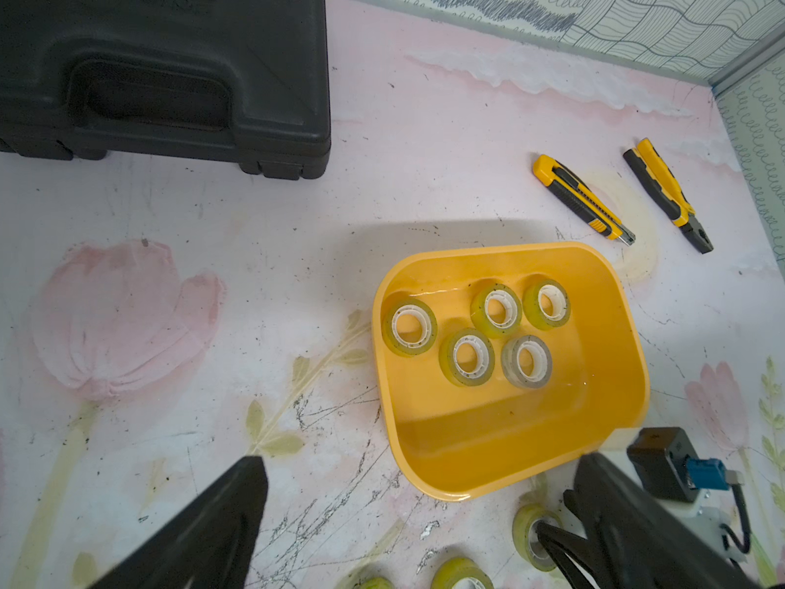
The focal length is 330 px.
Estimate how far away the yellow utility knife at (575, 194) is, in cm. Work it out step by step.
Physical span ≈ 15.5 cm
Edges: (537, 159), (629, 244)
Apparent span = sqrt((629 - 537)^2 + (244 - 159)^2) = 125 px
Distance from the camera = focal length * physical span / apparent span = 330 * 15.5 / 125 = 40.9 cm
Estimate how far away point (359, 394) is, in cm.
27.4
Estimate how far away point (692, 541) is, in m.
0.06
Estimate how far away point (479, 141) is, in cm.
38.7
